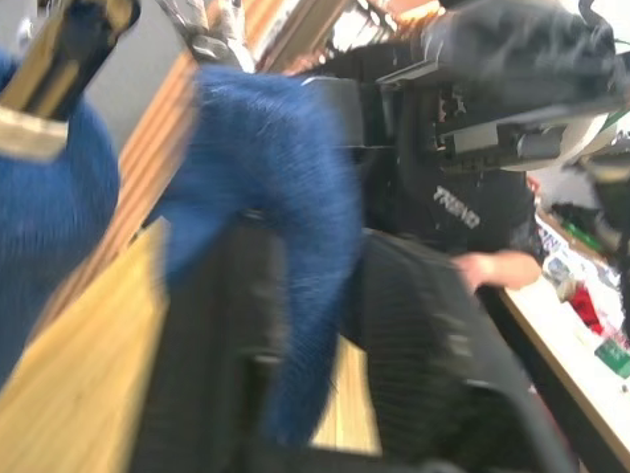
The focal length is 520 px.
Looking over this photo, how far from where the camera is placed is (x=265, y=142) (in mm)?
93

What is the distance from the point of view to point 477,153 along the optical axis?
0.580ft

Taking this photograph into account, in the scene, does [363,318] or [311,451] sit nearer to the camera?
[311,451]

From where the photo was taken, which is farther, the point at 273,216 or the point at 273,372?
the point at 273,216

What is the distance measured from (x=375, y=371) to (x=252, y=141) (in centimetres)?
4.4

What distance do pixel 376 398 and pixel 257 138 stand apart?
48 millimetres

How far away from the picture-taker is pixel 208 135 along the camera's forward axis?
0.095m

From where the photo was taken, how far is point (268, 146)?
93 mm

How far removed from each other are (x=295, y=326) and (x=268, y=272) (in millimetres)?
16

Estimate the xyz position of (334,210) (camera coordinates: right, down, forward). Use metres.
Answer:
(0.003, -0.005, 0.095)

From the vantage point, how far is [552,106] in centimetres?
15.9

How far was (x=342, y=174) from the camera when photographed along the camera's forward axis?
9.8 centimetres

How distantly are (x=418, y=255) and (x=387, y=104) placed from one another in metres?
0.105

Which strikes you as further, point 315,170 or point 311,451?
point 315,170

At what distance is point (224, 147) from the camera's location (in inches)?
3.71

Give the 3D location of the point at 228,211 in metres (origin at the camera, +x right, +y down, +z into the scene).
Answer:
(-0.016, -0.005, 0.094)

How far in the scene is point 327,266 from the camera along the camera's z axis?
9.2 centimetres

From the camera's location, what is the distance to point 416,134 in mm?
181

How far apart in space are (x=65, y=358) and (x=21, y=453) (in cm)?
7.2

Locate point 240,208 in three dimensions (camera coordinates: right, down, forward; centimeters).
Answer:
(-1.4, -0.5, 9.3)
